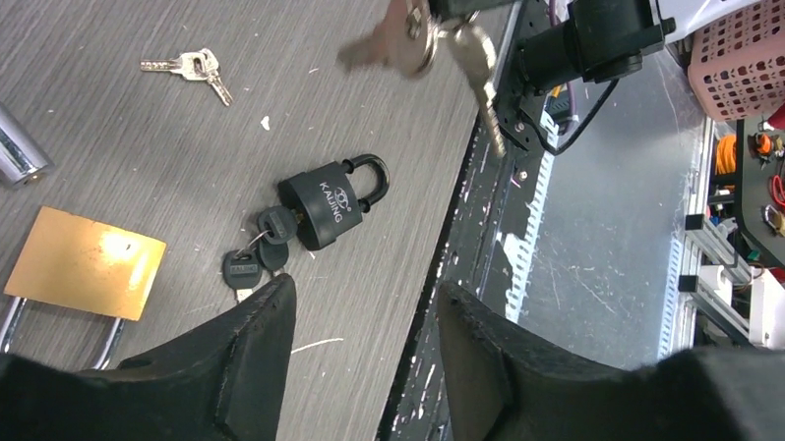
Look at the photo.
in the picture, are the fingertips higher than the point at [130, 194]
No.
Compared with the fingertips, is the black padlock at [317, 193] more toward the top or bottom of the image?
Top.
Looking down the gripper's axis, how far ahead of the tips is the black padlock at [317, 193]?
140 mm.
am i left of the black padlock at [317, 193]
No.
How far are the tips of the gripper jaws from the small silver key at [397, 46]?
80 mm.
